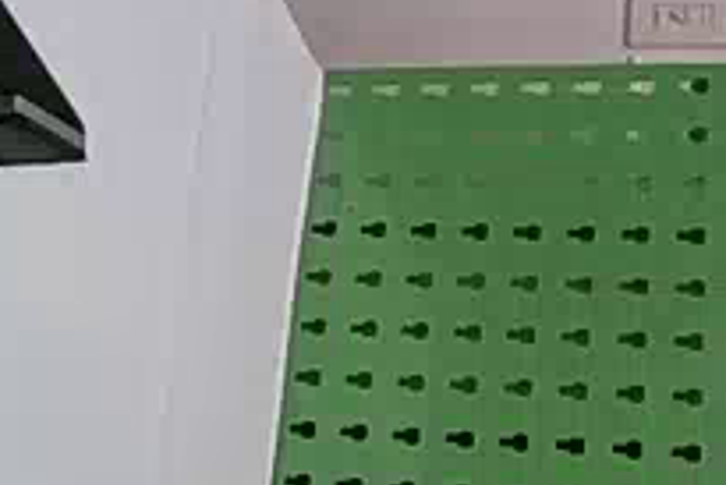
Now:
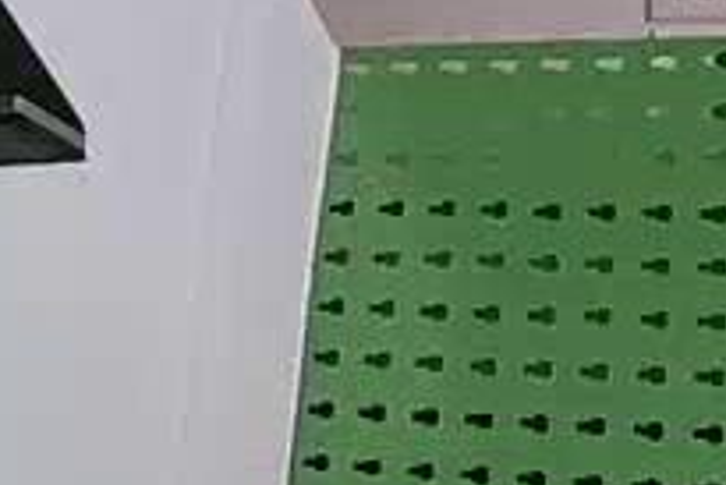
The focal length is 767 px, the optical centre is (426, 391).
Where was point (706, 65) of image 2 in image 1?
[682, 90]
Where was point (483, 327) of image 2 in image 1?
[464, 346]
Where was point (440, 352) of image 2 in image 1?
[422, 371]
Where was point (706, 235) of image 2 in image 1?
[683, 256]
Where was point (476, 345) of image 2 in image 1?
[457, 364]
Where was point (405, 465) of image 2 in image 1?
[386, 484]
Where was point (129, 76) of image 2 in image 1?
[111, 98]
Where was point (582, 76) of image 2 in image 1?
[562, 99]
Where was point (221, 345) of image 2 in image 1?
[202, 364]
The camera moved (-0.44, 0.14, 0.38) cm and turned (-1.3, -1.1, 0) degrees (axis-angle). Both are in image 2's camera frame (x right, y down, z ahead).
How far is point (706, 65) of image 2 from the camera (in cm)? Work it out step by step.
In image 1: (682, 90)
Lens distortion: small
With the camera's turn undone = (682, 90) rotated by (1.3, 1.1, 0) degrees = (701, 68)
Disparity in x = 701 − 706 = -5 px, too small to triangulate
Depth by eye ≈ 72.8 cm
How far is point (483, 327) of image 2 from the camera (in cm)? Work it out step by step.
In image 1: (464, 346)
Lens distortion: small
With the camera's turn undone = (464, 346) rotated by (1.3, 1.1, 0) degrees = (479, 328)
Disparity in x = 479 − 483 = -4 px, too small to triangulate
Depth by eye ≈ 71.8 cm
